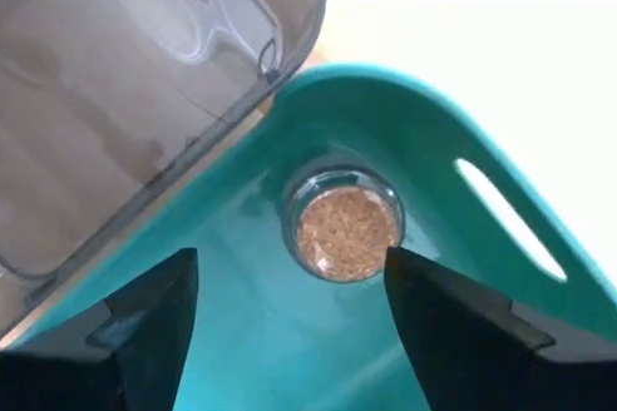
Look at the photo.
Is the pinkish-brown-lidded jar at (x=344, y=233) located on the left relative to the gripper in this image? nope
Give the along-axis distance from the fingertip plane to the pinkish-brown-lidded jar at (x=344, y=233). 0.6 inches
